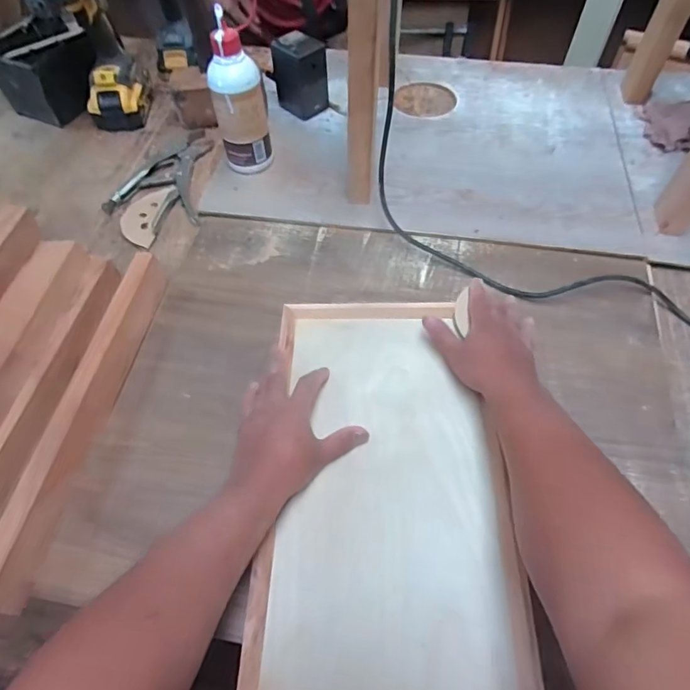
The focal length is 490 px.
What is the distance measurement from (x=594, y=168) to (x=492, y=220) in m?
0.21

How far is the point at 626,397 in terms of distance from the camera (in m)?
0.53

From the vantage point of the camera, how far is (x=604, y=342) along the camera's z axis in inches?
22.30

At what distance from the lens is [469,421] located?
512mm

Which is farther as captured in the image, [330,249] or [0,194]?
[0,194]

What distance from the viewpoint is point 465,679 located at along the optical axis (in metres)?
0.40

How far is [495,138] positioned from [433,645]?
0.71 m

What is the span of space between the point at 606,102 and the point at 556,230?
0.35 meters

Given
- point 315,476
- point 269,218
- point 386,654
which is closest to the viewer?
point 386,654

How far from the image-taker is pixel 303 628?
42.5 centimetres

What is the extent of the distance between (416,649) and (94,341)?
45.3 cm

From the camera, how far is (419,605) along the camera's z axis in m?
0.43

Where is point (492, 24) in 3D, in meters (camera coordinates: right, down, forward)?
(0.534, -1.157, 1.772)

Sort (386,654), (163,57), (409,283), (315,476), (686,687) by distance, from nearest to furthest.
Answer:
(686,687) → (386,654) → (315,476) → (409,283) → (163,57)

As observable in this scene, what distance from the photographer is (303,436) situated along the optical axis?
0.48 meters

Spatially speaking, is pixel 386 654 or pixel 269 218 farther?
pixel 269 218

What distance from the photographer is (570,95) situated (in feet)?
2.82

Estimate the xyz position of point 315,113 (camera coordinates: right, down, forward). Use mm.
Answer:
(-51, -395, 839)

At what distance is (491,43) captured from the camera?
5.943ft

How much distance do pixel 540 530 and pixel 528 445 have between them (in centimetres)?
7.0

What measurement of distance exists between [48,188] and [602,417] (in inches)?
33.34

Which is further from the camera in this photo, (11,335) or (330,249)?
(330,249)

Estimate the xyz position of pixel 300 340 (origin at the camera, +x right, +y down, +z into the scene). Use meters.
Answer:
(-0.053, -0.005, 0.579)
